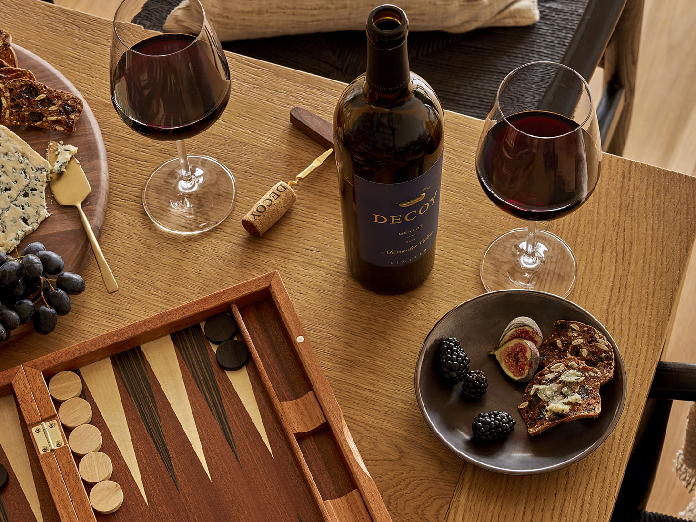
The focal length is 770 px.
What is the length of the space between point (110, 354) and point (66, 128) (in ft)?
1.11

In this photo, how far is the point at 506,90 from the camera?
78 cm

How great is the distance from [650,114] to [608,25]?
1095 mm

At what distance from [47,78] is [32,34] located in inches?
4.9

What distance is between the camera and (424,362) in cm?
84

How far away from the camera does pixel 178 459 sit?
0.79 meters

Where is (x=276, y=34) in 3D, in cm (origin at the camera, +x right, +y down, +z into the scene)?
(-14, -45, 153)

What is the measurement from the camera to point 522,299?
2.87 ft

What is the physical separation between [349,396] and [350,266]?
160 millimetres

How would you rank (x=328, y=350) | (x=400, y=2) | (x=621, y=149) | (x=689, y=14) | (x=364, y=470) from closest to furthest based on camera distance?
(x=364, y=470), (x=328, y=350), (x=400, y=2), (x=621, y=149), (x=689, y=14)

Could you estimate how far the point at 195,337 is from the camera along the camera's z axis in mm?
848

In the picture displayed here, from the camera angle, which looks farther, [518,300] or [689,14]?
[689,14]

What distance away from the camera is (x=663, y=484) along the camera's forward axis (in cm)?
171

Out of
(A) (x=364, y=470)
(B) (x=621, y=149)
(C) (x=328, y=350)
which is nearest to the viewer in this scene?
(A) (x=364, y=470)

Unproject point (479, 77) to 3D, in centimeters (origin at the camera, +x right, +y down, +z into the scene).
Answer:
(25, -35, 149)

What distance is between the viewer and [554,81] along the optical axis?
924 mm

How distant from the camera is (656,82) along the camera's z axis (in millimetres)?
2204

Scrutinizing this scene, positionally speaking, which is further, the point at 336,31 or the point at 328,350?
the point at 336,31

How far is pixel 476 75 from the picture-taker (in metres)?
1.49

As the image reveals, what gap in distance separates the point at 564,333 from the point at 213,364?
15.1 inches

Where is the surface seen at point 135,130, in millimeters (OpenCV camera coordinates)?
(-232, -143, 848)

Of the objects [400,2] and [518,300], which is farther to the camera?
[400,2]

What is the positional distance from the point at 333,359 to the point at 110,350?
245 mm
